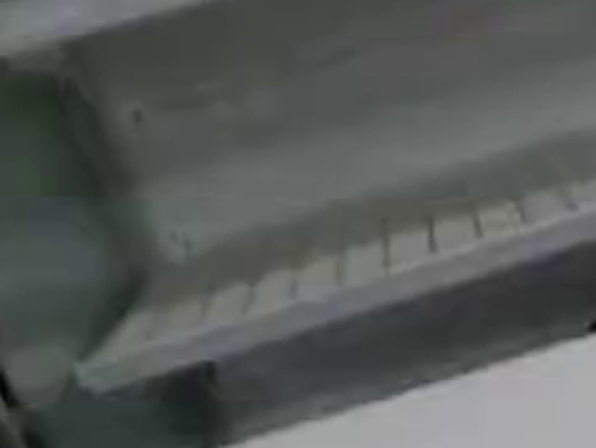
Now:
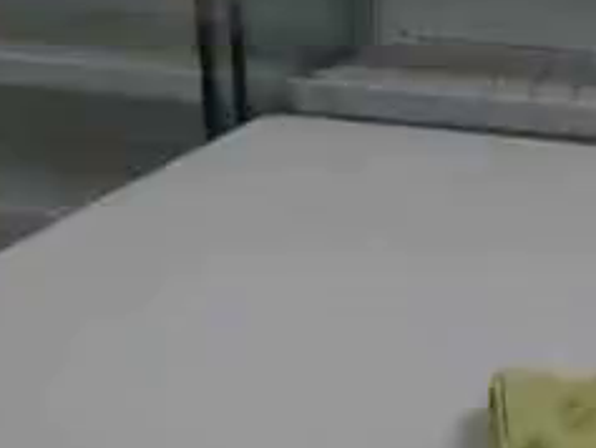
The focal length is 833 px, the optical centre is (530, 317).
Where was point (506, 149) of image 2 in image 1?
[330, 444]
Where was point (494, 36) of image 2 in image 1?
[280, 209]
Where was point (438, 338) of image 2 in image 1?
out of view
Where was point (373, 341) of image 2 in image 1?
out of view
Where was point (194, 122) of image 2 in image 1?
out of view
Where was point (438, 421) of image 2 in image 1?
out of view
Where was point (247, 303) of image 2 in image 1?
out of view
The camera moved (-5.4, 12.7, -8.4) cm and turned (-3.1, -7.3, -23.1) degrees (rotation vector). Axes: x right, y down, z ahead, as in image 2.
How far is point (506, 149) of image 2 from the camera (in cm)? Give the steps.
In image 1: (330, 444)
Lens distortion: small
Without the rotation = (330, 444) rotated by (3.1, 7.3, 23.1) degrees = (414, 332)
Disparity in y = 332 - 149 = 183 px
Pixels from centre = 332 - 317 = 15 px
Depth = (focal length * move down - pixels from centre * move ahead) / disparity = (833 * 12.7 - 15 * (-8.4)) / 183 = (10579.1 - (-126)) / 183 = 10705.1 / 183 = 58.5 cm
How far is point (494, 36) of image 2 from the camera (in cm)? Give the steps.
In image 1: (280, 209)
Lens distortion: small
Without the rotation = (280, 209) rotated by (3.1, 7.3, 23.1) degrees = (457, 100)
Disparity in y = 100 - 36 = 64 px
Pixels from centre = 100 - 317 = -217 px
Depth = (focal length * move down - pixels from centre * move ahead) / disparity = (833 * 12.7 - (-217) * (-8.4)) / 64 = (10579.1 - 1822.8) / 64 = 8756.3 / 64 = 136.8 cm
